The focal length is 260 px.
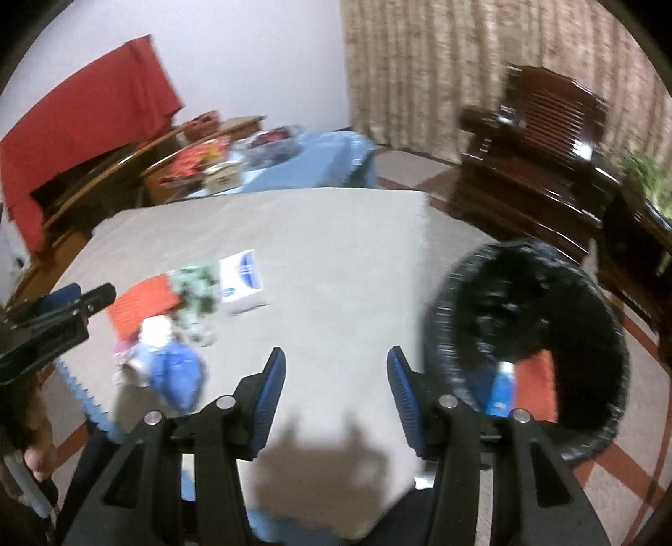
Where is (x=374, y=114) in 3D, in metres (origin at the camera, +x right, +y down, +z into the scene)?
(0.364, -1.654, 2.060)

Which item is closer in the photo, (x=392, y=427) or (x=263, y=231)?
(x=392, y=427)

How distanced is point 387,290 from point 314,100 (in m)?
2.315

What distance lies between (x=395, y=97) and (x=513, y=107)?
111.2 centimetres

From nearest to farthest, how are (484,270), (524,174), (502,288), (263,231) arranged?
(484,270), (502,288), (263,231), (524,174)

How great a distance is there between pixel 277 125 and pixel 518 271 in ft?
7.053

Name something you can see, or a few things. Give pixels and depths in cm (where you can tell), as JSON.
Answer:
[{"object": "orange cloth", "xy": [537, 390], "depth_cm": 28.7}, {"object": "black-lined bin", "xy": [529, 336], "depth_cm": 35.3}, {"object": "dark wooden armchair", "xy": [542, 139]}]

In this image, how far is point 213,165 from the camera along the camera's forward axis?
67.7cm

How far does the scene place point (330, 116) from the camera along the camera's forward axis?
2.124 m

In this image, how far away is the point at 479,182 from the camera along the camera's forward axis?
1052 millimetres

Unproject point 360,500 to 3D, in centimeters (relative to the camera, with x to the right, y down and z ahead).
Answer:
(2.4, 20.6, 18.5)

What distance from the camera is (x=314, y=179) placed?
64.7cm

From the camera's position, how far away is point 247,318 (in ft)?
1.164

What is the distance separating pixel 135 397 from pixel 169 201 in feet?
2.364

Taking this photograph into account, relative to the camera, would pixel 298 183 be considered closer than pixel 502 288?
No

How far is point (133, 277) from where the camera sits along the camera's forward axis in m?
0.471

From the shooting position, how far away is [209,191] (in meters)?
0.670

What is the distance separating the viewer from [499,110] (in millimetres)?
1102
